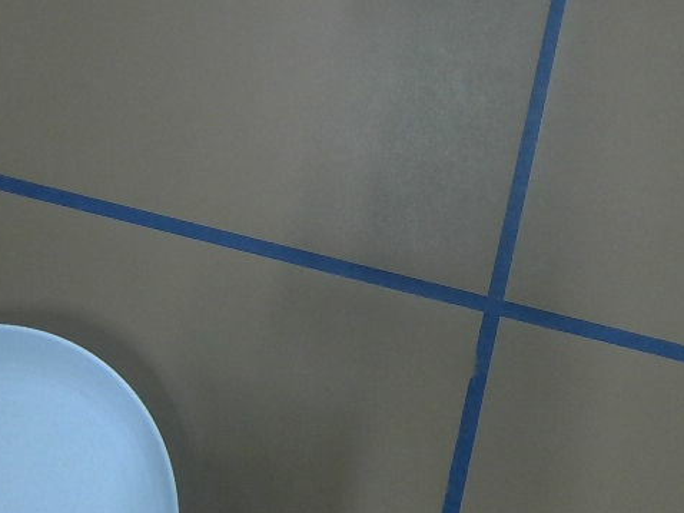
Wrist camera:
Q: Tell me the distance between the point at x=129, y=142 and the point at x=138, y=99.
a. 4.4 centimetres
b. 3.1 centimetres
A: b. 3.1 centimetres
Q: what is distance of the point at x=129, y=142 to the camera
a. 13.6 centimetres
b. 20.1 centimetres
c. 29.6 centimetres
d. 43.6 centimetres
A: d. 43.6 centimetres
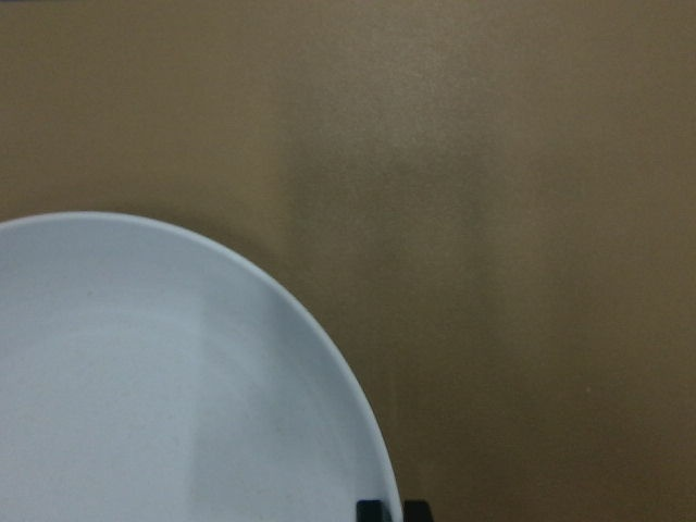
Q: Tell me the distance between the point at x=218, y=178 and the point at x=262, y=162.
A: 1.9 centimetres
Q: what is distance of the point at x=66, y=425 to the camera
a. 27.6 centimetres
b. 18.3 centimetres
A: b. 18.3 centimetres
